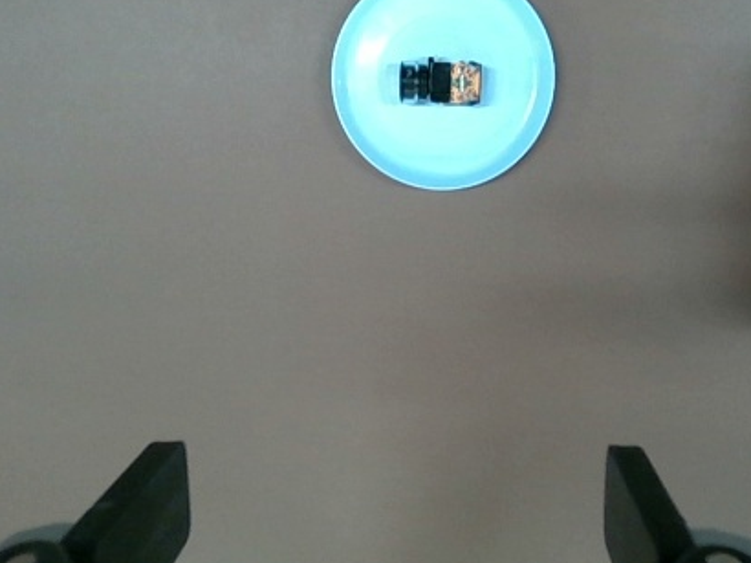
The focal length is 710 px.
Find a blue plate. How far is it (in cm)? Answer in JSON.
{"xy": [446, 11], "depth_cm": 59.2}
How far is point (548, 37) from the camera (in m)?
0.601
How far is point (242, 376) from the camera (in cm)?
65.3
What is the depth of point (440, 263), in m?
0.633
